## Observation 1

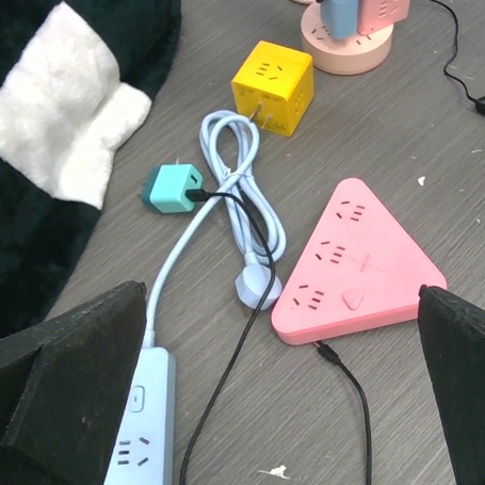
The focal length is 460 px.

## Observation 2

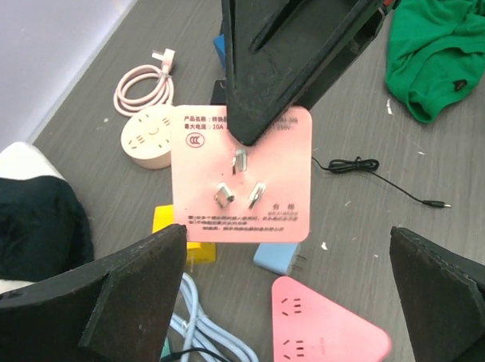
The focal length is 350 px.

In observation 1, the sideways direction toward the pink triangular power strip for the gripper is right.
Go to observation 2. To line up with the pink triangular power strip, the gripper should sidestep right.
